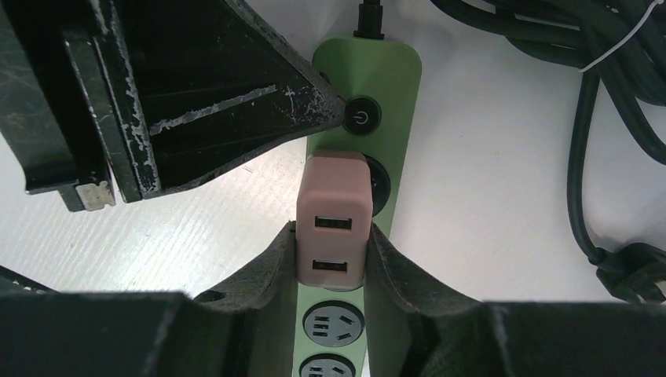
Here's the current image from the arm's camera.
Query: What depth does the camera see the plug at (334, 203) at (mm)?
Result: 113 millimetres.
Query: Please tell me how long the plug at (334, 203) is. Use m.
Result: 0.054 metres.
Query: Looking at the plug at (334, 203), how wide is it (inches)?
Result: 1.0 inches.
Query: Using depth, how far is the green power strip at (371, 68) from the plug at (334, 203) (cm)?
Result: 6.0 centimetres.
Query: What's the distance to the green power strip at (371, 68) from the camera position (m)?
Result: 0.137 metres.
